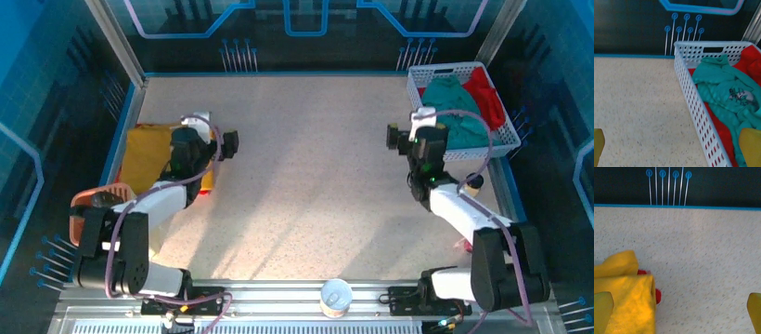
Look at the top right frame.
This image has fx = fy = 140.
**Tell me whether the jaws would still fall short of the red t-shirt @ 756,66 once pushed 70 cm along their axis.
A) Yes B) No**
B) No

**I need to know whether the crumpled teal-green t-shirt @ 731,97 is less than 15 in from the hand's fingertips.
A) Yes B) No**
A) Yes

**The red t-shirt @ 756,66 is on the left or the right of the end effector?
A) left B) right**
B) right

